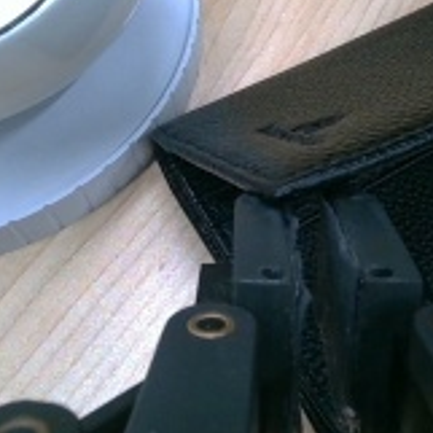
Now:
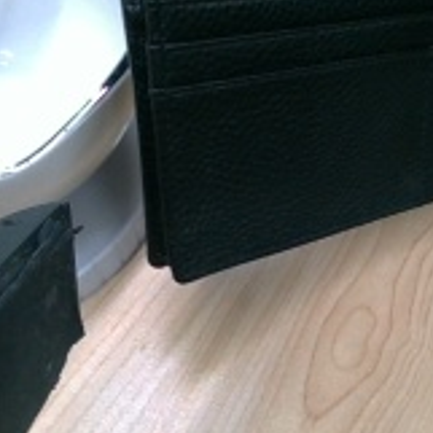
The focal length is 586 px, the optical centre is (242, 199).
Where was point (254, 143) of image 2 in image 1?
moved
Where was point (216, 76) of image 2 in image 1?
moved
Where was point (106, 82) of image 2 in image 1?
out of view
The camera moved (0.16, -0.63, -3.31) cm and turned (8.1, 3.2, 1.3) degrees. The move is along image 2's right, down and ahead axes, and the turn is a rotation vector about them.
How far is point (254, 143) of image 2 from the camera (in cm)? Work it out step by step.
In image 1: it moved, so can't triangulate
Depth ≈ 16.2 cm
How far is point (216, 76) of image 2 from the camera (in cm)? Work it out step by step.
In image 1: it moved, so can't triangulate
Depth ≈ 15.1 cm
